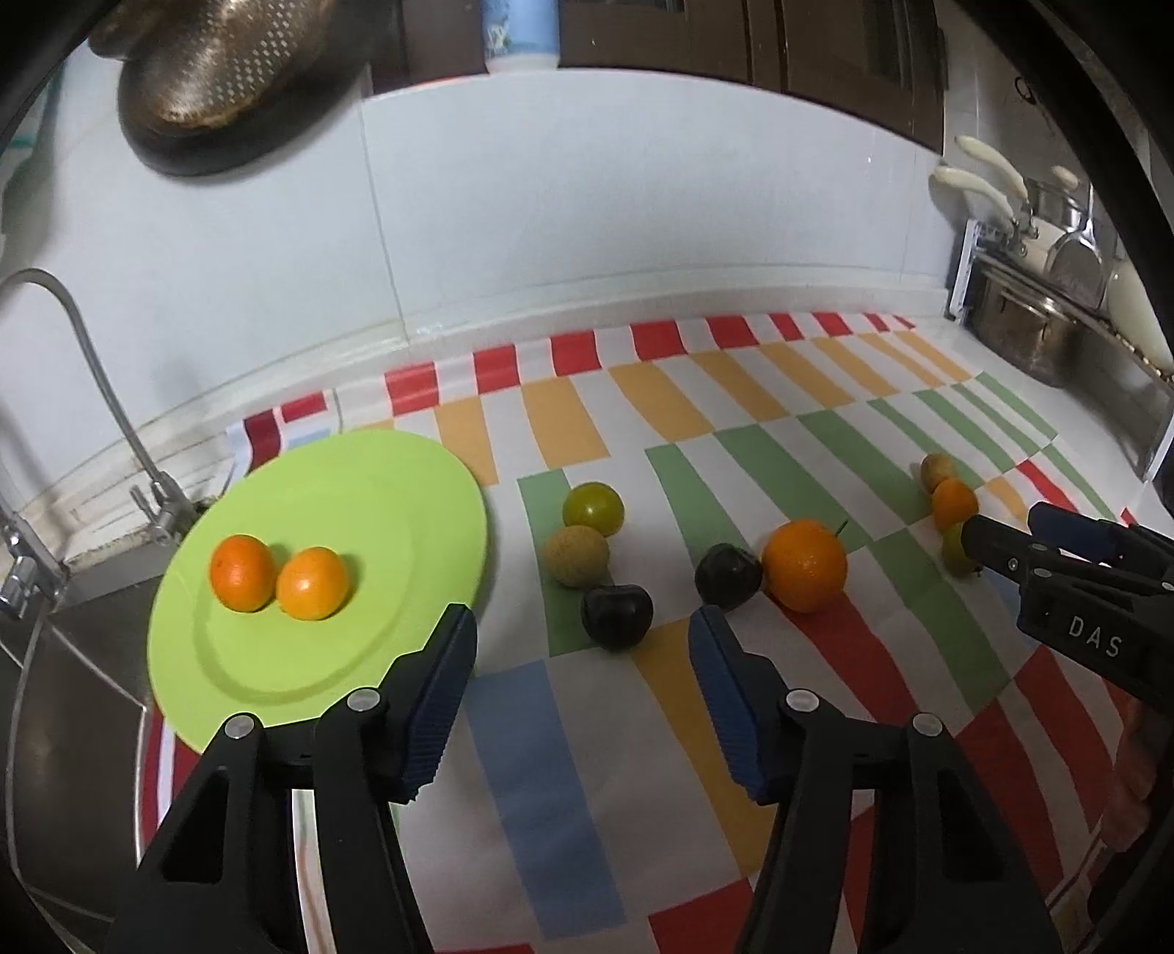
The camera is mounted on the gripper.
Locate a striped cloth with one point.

558,793

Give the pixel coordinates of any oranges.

312,593

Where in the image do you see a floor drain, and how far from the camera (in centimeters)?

I'd need a view that shows the floor drain, and this one doesn't.

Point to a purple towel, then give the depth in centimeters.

I can't find the purple towel in this picture.

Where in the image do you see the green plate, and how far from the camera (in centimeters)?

412,500, 23.4 centimetres

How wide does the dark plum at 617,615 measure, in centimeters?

Just about 2.8 centimetres.

